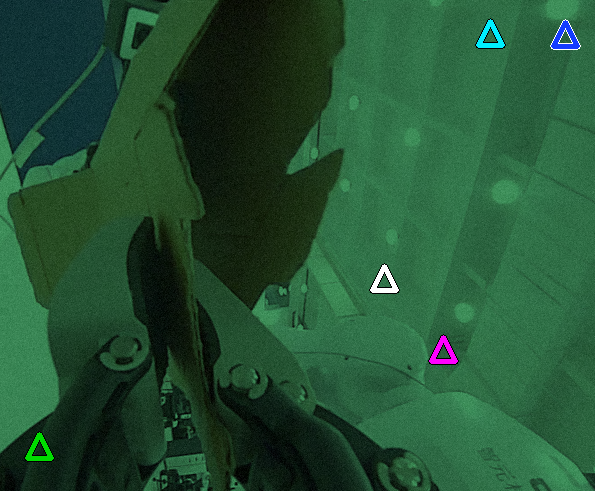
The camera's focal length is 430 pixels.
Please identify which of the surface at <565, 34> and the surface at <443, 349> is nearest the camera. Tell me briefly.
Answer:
Looks like the surface at <565, 34>.
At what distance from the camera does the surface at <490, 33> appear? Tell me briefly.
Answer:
Close to 5.4 meters.
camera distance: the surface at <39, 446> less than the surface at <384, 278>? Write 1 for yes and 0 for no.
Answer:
1
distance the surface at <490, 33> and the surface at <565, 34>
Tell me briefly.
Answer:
It comes to 0.8 meters.
